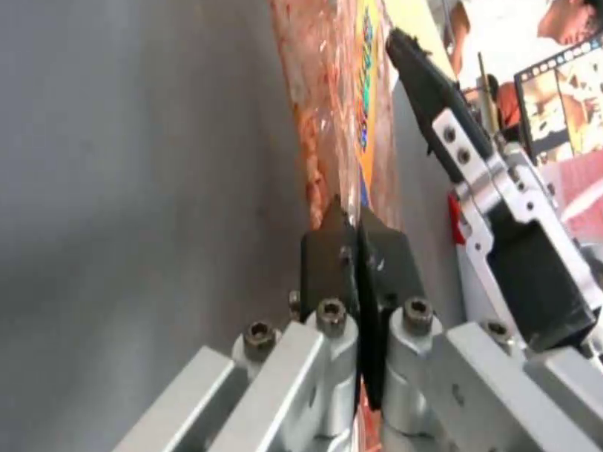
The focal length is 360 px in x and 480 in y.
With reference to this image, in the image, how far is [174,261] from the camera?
0.402 ft

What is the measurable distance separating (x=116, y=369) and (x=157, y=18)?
97 millimetres

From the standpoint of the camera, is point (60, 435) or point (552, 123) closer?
point (60, 435)

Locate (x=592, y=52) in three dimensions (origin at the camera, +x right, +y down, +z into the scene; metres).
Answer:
(1.008, -0.451, 1.186)

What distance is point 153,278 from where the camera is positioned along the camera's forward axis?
0.379 ft

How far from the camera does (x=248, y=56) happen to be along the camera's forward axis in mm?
177

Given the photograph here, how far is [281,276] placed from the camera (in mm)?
166

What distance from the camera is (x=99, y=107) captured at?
0.11m

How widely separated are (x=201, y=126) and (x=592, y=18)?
2168mm

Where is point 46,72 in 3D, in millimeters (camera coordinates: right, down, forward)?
(-72, -33, 104)

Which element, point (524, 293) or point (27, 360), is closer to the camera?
point (27, 360)

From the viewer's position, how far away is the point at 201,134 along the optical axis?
14.4cm

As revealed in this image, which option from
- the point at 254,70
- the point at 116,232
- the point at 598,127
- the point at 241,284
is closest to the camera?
the point at 116,232

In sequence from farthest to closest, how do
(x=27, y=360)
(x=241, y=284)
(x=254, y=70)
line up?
(x=254, y=70), (x=241, y=284), (x=27, y=360)

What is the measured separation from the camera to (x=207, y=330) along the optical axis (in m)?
0.13

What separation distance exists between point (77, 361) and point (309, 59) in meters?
0.11

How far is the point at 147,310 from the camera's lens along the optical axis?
112 mm

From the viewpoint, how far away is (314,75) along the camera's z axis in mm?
141

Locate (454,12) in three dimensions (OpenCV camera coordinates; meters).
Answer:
(0.761, -0.796, 1.746)

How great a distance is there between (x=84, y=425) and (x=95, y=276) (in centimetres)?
2.9

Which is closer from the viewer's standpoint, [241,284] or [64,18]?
[64,18]

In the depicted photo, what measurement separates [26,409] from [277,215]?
106mm
